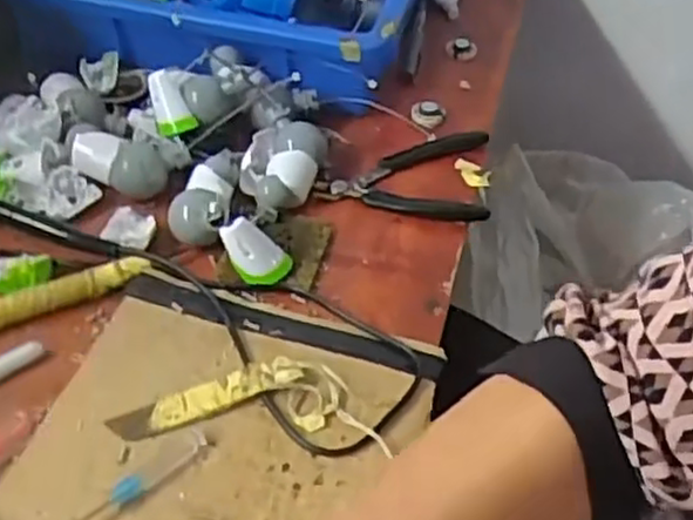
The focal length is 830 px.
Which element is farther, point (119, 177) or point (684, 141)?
point (684, 141)

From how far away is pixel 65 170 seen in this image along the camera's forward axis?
0.565 meters

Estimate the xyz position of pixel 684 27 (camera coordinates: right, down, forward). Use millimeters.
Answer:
(297, -204, 709)

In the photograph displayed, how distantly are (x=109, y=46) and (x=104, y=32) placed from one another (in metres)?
0.019

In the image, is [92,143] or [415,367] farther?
[92,143]

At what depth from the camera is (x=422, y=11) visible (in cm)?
72.6

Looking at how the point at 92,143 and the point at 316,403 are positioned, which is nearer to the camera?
the point at 316,403

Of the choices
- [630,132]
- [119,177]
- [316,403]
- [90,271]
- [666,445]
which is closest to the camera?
[666,445]

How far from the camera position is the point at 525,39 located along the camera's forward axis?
794 mm

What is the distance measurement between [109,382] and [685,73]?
0.616 m

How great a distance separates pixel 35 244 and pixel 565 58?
54.0cm

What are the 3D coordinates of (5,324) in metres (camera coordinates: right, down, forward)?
(-0.194, 0.037, 0.492)

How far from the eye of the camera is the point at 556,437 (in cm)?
29.6

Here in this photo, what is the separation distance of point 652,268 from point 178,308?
288mm

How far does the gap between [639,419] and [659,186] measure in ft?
1.810

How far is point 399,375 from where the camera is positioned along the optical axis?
1.525 feet

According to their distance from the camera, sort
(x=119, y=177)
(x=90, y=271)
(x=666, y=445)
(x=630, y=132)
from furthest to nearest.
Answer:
(x=630, y=132)
(x=119, y=177)
(x=90, y=271)
(x=666, y=445)

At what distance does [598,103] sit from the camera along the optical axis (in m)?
0.868

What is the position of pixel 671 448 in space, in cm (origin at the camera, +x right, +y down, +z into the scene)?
(11.8, 6.9, 29.7)

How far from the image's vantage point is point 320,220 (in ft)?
1.828

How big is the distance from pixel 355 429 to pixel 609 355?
0.175 metres

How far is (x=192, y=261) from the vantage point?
1.740 ft

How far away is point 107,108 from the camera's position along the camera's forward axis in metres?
0.623
